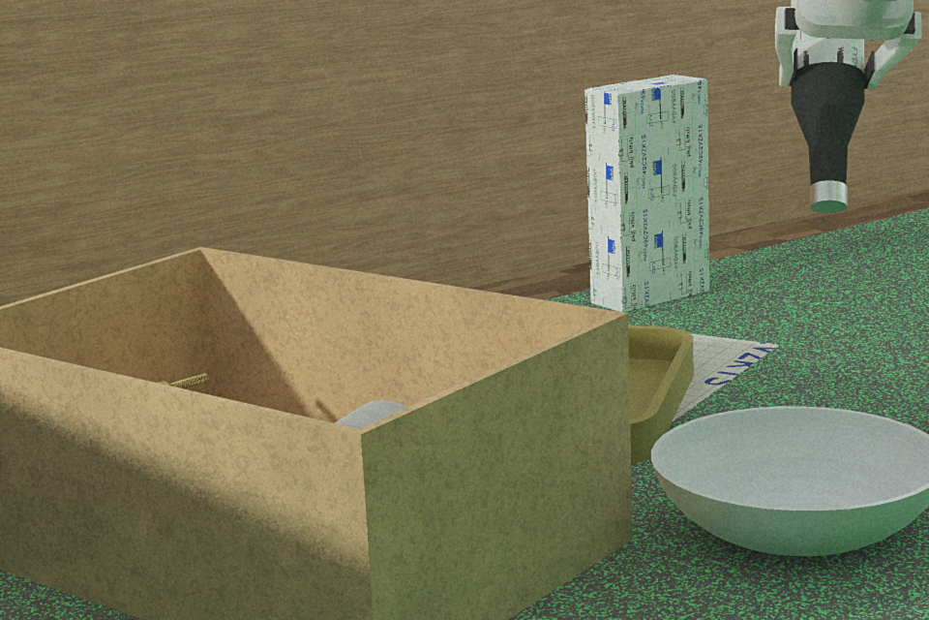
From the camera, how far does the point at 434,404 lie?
2.408 feet

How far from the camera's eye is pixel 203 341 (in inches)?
40.71

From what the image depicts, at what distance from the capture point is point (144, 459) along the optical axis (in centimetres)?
78.8

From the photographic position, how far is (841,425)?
931 millimetres

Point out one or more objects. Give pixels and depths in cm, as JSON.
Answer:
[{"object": "bowl", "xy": [795, 477], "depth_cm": 92.7}]

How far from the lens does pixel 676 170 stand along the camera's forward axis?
1284mm

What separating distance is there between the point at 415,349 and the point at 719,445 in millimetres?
172

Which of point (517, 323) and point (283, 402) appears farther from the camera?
point (283, 402)

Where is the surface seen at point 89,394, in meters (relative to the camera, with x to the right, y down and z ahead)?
(-0.174, 0.039, 0.801)

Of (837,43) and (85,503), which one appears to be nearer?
(85,503)

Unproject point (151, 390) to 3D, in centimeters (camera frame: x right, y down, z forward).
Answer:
(-14.0, 3.6, 77.3)

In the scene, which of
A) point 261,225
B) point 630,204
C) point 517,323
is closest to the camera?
point 517,323

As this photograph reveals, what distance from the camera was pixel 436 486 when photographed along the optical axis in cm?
74.3

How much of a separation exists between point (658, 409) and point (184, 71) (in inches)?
121.00

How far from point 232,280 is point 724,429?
29.8 centimetres

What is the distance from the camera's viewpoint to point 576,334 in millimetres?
818

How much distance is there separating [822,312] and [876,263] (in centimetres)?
14.8

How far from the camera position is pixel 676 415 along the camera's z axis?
105.9 cm
